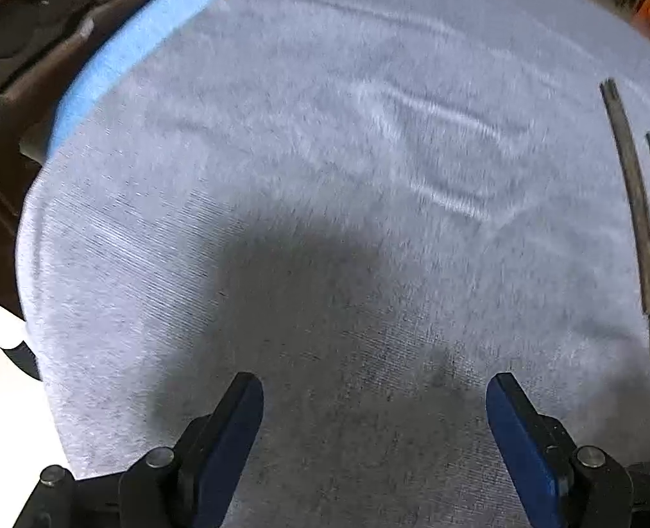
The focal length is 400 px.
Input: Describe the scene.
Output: A grey cloth with a few soft wrinkles fills most of the view, with a strip of blue showing at its upper left edge. Two dark gripper fingers reach in from the bottom, and a shadow falls across the cloth between them. A thin, dark brown stick-like item lies near the right edge.
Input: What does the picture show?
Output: It shows a wrinkled grey cloth seen from above, with two dark gripper fingers at the bottom and a thin brown stick-like item on the right.
Input: From the camera's point of view, which is nearer: the point at column 460, row 251 or the point at column 224, row 76?
Output: The closer one is the point at column 460, row 251.
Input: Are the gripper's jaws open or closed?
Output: The gripper's jaws are open.
Input: The point at column 221, row 86 and the point at column 636, row 109: how much farther off is the second one? A rough figure will do.
Output: 7 centimeters more distance.
Input: Is the grey cloth at column 346, row 196 nearer the camera than the blue undercloth at column 147, row 29, or is it the reverse?
Output: the grey cloth
